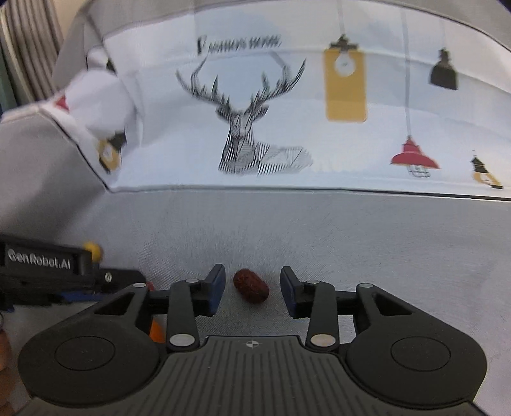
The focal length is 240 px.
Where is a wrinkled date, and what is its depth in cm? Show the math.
Pixel: (254, 291)
Edge pixels: (236, 272), (264, 300)
Size in pixels = √((264 - 236)² + (300 - 272)²) = 40 px
Physical size ≈ 3.2 cm
Depth = focal length · physical size / size in pixels = 240 · 3.2 / 40 = 19.2 cm
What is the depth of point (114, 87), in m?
0.295
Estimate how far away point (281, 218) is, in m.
0.242
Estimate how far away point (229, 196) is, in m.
0.272
